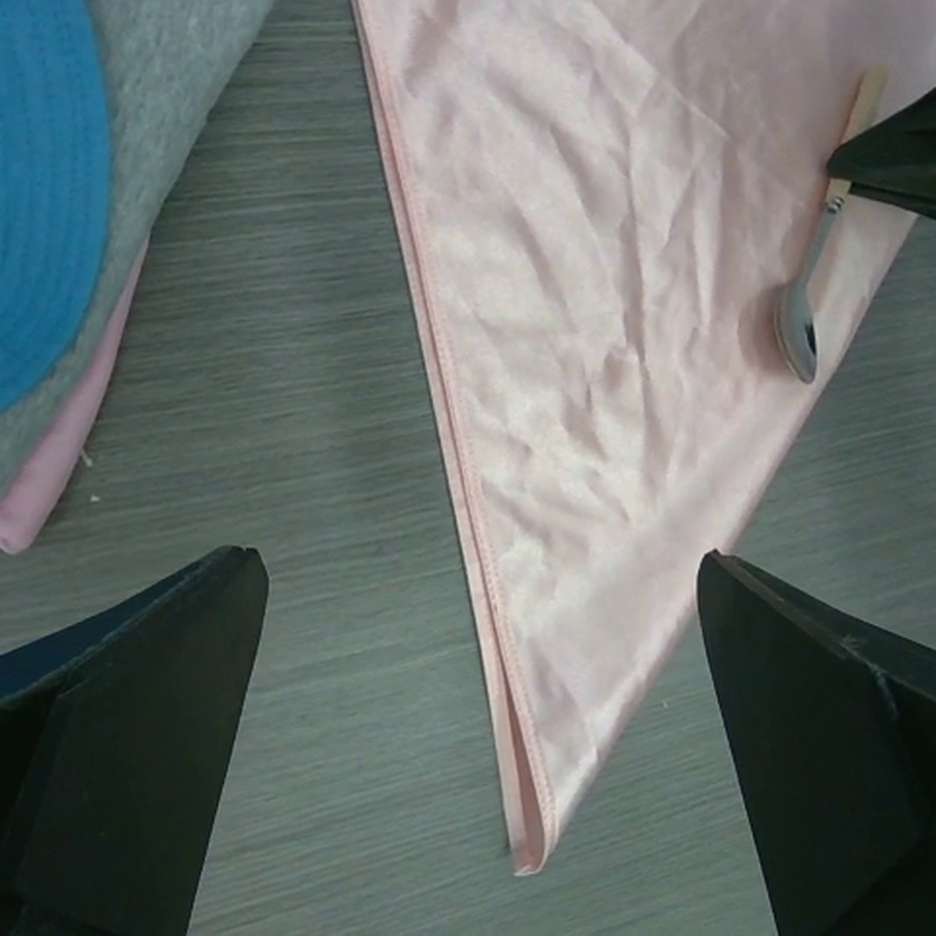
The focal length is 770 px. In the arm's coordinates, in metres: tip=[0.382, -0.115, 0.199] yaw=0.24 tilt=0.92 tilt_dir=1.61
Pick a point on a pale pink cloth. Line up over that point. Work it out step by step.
Pale pink cloth: at (8, 525)
Going straight down, the gripper lands at: (377, 521)
Error right in the picture ≈ -0.132 m
Error up in the picture ≈ 0.002 m
Picture right, in the arm's axes = (cos(yaw), sin(yaw)) = (cos(0.24), sin(0.24)) = (0.971, 0.238)
Picture up, in the arm's axes = (-sin(yaw), cos(yaw)) = (-0.238, 0.971)
Move = error right × picture right + error up × picture up = -0.132 × (0.971, 0.238) + 0.002 × (-0.238, 0.971) = (-0.129, -0.029) m
Target = tip + move = (0.382, -0.115) + (-0.129, -0.029) = (0.253, -0.144) m
Distance to move = √((-0.129)² + (-0.029)²) = 0.132 m
Lined up before moving (within 0.02 m)? 0.132 ≥ 0.02, so no
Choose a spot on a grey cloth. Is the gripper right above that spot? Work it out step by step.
Grey cloth: at (172, 53)
Going straight down, the gripper lands at: (377, 521)
Error right in the picture ≈ -0.075 m
Error up in the picture ≈ 0.161 m
Picture right, in the arm's axes = (cos(yaw), sin(yaw)) = (cos(0.24), sin(0.24)) = (0.971, 0.238)
Picture up, in the arm's axes = (-sin(yaw), cos(yaw)) = (-0.238, 0.971)
Move = error right × picture right + error up × picture up = -0.075 × (0.971, 0.238) + 0.161 × (-0.238, 0.971) = (-0.111, 0.138) m
Target = tip + move = (0.382, -0.115) + (-0.111, 0.138) = (0.271, 0.023) m
Distance to move = √((-0.111)² + 0.138²) = 0.177 m
Lined up (within 0.02 m)? 0.177 ≥ 0.02, so no
